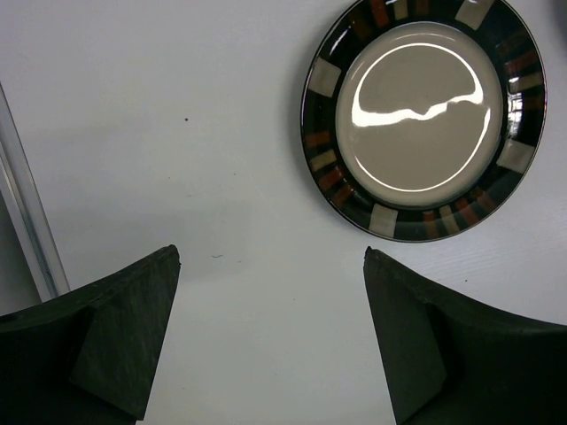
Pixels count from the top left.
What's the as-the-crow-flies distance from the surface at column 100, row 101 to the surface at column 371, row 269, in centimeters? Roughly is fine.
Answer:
27
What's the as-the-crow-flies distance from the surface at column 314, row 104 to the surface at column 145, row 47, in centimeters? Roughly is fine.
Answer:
15
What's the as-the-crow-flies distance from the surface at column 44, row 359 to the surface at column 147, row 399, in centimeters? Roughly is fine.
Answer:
6
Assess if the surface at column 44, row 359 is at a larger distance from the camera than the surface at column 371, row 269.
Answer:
Nope
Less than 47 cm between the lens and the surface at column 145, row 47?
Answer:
Yep
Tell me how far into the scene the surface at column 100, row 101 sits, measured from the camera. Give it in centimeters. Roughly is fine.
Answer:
29
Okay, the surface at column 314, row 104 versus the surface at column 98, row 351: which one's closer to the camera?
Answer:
surface at column 98, row 351
